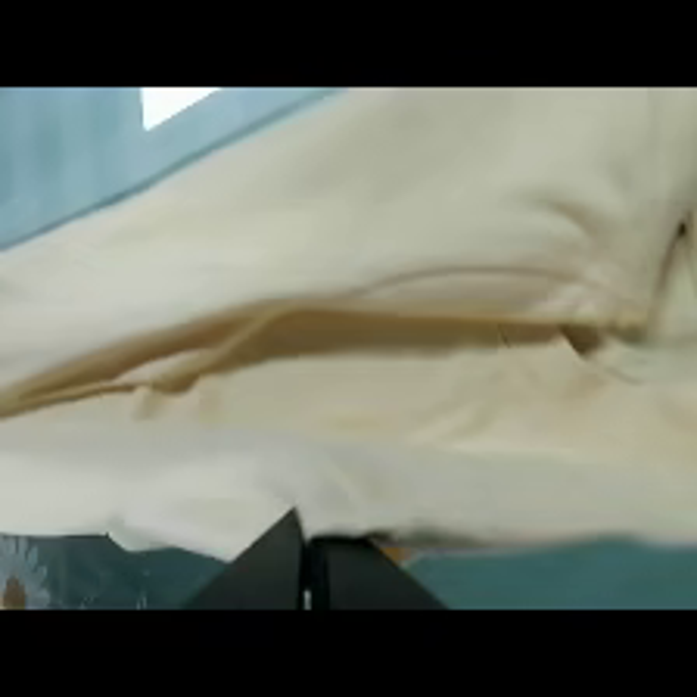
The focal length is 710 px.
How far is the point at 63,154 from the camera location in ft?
1.762

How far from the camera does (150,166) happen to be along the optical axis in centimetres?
47.0

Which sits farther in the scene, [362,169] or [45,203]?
[45,203]

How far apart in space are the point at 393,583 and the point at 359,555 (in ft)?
0.053

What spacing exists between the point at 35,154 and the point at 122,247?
143 millimetres

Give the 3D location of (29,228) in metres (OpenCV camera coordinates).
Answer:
(-0.219, -0.128, 0.574)

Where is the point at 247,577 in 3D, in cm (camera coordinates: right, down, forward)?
(-1.1, 3.8, 14.4)

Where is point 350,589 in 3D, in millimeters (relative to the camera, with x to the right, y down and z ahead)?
(9, 40, 141)

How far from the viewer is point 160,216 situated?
1.529ft

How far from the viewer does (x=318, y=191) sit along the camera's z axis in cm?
38.4

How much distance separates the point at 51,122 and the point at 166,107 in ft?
0.453

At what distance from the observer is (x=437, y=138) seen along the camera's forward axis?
338 mm

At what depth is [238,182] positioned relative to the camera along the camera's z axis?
42.1 cm

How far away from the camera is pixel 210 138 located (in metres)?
0.432

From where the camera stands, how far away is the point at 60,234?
541 mm

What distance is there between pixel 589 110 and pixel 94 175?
347mm

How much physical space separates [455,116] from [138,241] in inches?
9.31

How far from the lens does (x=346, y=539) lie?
0.546ft

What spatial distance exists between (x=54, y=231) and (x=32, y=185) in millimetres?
51
